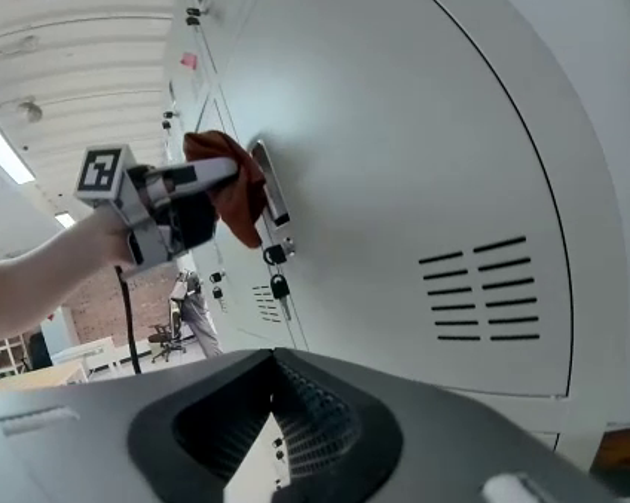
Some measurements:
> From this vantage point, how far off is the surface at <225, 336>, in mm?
617 mm.
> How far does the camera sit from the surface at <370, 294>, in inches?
7.2 in.
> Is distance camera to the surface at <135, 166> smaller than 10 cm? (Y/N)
N.
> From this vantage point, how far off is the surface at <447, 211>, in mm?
123 mm.
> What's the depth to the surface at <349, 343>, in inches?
8.4 in.
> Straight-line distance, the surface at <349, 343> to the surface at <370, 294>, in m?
0.064 m.
